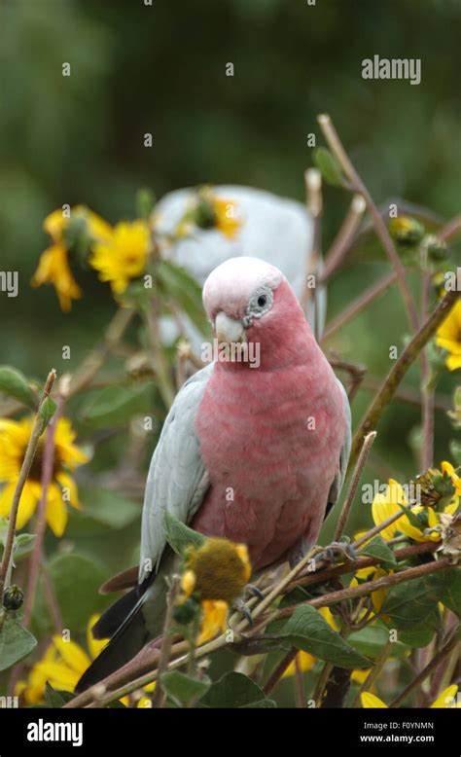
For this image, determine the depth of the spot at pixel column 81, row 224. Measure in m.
It's 1.176 m away.

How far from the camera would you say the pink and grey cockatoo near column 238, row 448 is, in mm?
The camera is 1038 mm from the pink and grey cockatoo near column 238, row 448.

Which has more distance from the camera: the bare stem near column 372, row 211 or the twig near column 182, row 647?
Farther: the bare stem

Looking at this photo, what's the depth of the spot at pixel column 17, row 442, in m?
Estimated at 0.992 m.

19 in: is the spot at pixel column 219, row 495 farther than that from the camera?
yes

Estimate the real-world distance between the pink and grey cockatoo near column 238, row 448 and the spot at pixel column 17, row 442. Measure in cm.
Roughly 14.4 cm in a straight line.

